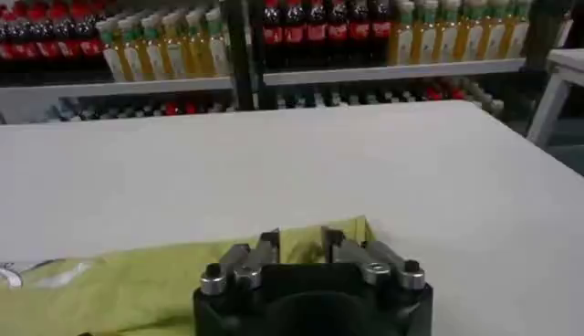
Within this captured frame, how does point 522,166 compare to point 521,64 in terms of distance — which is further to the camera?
point 521,64

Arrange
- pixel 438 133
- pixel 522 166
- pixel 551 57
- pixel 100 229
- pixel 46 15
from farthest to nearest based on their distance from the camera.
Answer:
pixel 46 15 > pixel 551 57 > pixel 438 133 > pixel 522 166 > pixel 100 229

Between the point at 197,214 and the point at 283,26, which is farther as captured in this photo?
the point at 283,26

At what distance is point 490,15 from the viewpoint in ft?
3.125

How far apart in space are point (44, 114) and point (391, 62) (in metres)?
1.412

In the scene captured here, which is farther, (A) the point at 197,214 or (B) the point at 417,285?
(A) the point at 197,214

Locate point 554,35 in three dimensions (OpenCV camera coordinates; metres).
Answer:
(0.768, -0.411, 0.890)

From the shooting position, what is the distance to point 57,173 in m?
0.423

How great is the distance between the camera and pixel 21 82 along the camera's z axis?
41.65 inches

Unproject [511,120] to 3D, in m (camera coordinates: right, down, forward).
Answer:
(0.791, -0.194, 1.097)

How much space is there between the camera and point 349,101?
1.195 m

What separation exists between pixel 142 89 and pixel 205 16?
327mm

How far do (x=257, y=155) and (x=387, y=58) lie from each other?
79.0cm

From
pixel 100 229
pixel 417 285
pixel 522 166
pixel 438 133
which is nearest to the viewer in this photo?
pixel 417 285

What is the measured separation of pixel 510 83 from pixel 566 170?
3.002 ft

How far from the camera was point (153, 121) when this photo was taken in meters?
0.562

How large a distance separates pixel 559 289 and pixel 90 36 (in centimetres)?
128.3

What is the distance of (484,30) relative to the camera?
966mm

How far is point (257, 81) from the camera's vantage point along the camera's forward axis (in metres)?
0.992

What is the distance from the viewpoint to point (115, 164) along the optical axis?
1.434 feet

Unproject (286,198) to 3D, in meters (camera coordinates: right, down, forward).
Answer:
(-0.010, 0.029, 0.352)

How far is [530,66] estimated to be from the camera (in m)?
0.974

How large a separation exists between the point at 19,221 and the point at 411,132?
527mm
